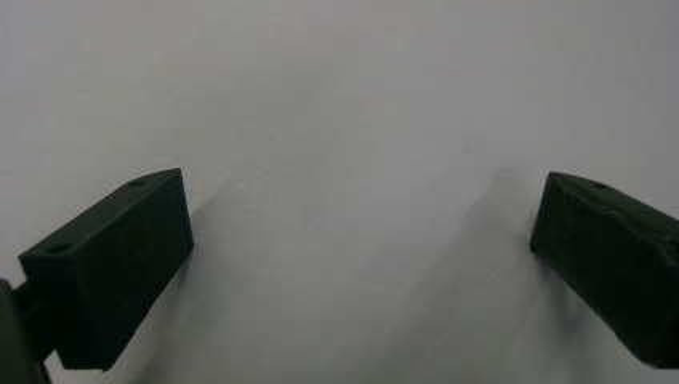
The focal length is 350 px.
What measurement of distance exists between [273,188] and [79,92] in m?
0.08

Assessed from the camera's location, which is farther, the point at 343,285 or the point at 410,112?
the point at 410,112

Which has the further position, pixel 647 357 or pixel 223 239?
pixel 223 239

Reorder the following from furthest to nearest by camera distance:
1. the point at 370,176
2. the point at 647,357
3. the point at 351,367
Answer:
the point at 370,176 > the point at 351,367 > the point at 647,357

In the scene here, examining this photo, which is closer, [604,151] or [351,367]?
[351,367]

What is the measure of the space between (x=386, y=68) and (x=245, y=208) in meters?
0.07

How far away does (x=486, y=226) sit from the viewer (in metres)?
0.10

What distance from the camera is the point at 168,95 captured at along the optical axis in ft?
0.38

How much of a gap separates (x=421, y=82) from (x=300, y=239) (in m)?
0.07

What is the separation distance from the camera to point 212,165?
107 millimetres

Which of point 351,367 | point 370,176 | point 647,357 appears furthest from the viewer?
point 370,176

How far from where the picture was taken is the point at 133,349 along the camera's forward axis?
86 millimetres

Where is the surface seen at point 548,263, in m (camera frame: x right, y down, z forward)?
(0.053, 0.018, 0.088)

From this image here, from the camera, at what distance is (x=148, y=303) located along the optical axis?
70 millimetres

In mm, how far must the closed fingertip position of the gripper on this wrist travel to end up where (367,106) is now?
32

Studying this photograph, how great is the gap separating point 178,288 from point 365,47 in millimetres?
101

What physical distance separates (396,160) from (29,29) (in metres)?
0.14

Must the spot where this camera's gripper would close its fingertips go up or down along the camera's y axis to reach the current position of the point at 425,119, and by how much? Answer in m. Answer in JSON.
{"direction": "up", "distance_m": 0.027}

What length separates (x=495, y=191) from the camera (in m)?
0.11

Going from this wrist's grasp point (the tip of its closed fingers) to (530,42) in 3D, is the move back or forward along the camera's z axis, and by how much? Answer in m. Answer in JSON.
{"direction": "forward", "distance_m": 0.019}

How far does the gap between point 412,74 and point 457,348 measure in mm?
90

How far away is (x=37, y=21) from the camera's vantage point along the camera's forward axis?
128mm

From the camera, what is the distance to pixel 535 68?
4.95 inches

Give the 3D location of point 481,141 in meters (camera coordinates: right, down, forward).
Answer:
(0.046, -0.017, 0.114)

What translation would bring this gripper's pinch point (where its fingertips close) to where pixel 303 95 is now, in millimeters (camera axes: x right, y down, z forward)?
(-22, -35, 7)

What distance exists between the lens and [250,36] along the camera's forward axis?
0.420 feet

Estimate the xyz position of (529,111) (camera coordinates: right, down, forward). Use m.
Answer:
(0.065, -0.028, 0.119)
